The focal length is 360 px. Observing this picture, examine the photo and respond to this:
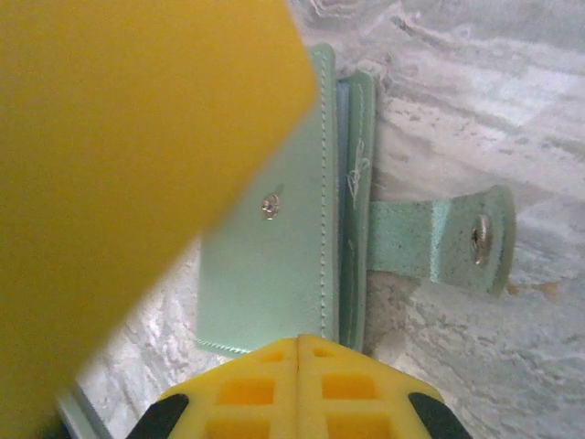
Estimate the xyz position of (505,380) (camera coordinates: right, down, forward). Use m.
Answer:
(0.053, 0.040, 0.088)

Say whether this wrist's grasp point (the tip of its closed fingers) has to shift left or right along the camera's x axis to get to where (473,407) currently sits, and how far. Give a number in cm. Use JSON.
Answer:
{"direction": "right", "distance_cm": 4.6}

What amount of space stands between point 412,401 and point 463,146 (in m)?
0.069

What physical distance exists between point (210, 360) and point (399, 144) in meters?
0.126

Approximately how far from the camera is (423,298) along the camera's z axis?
0.337 ft

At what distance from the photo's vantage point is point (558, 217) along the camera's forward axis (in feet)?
0.273

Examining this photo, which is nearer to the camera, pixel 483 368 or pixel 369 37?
pixel 483 368

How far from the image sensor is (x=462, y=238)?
91 millimetres

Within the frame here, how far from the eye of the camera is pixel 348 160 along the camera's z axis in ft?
0.389

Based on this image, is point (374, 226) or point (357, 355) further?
point (374, 226)

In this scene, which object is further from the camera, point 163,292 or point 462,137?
point 163,292

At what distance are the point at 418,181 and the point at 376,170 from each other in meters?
0.015

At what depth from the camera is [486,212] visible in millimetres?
89

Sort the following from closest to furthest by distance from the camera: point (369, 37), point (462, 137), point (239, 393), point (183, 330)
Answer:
point (239, 393), point (462, 137), point (369, 37), point (183, 330)

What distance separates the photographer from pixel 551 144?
85 mm

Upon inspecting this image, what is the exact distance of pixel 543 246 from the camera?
85 millimetres

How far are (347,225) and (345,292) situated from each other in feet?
0.069

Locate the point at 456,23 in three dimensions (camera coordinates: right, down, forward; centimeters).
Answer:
(4.7, -5.6, 10.1)

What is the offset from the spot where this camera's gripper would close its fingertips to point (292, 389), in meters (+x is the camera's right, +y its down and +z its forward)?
(-0.001, -0.004, -0.028)

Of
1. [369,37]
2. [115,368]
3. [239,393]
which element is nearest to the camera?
[239,393]

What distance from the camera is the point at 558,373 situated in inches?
3.20

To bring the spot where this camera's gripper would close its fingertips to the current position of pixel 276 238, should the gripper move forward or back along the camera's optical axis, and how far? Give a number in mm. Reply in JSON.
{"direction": "forward", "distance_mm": 23}

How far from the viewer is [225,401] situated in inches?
2.68

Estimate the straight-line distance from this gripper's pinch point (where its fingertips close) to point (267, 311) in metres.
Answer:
0.024

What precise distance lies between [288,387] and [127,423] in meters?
0.199

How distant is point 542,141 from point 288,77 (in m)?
0.081

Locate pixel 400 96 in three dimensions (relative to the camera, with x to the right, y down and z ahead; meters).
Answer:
(0.034, -0.039, 0.111)
